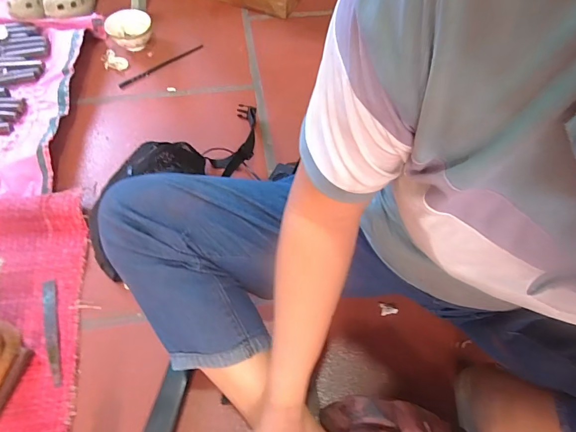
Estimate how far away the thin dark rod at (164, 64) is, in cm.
89.9
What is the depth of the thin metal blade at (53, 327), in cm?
58.0
